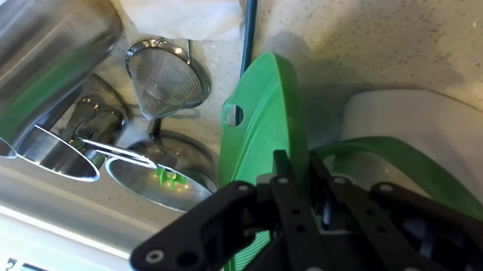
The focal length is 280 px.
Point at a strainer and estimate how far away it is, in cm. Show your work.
Location: (168, 74)
Edge pixels: (156, 39), (180, 109)
Apparent size = sqrt((180 - 156)^2 + (109 - 39)^2) = 74 px
Real size: about 7.5 cm
Depth = focal length * real size / apparent size = 280 * 7.5 / 74 = 28.4 cm
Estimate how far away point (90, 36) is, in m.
0.245
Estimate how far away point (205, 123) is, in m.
0.383
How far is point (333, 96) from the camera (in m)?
0.281
